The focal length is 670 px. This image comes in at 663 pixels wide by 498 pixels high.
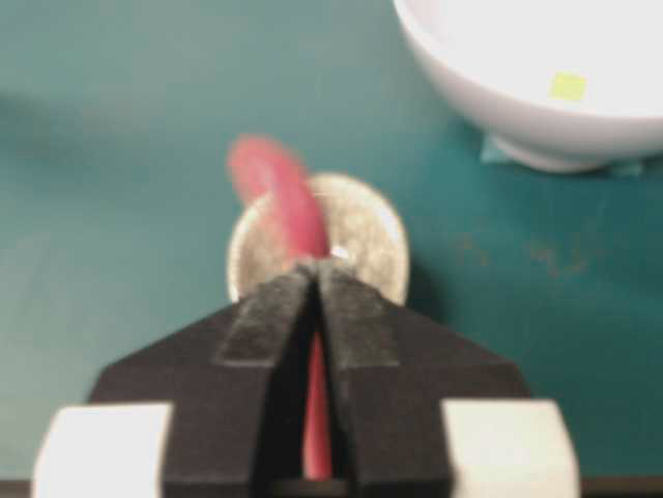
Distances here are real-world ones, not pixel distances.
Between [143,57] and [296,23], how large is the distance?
0.283ft

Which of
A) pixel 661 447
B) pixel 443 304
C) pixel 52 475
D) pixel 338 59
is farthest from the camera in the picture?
pixel 338 59

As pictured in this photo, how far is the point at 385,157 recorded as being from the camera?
0.308 meters

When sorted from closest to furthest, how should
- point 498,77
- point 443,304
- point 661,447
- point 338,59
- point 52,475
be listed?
point 52,475 < point 661,447 < point 443,304 < point 498,77 < point 338,59

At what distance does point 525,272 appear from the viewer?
0.872 feet

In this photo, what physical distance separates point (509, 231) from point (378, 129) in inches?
3.24

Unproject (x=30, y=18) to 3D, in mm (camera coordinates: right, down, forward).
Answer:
(-176, -142, 398)

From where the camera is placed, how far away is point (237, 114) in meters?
0.331

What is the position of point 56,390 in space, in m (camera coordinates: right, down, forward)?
(-0.099, 0.048, 0.245)

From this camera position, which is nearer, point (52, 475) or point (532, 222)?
point (52, 475)

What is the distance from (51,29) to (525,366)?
1.060ft

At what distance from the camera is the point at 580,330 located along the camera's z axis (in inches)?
9.79

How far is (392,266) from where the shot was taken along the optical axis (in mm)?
246

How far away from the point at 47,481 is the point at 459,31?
0.286 metres

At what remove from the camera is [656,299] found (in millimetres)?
254

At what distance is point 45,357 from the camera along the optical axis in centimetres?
25.4

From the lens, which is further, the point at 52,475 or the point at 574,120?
the point at 574,120

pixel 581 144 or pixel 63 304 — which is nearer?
pixel 581 144

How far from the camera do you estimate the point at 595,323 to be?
0.821 feet

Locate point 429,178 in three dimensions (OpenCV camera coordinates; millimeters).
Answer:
(45, -35, 298)

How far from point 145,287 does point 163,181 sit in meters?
0.059

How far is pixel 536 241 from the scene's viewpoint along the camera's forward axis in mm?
274

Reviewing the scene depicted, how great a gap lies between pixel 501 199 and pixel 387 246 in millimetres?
67
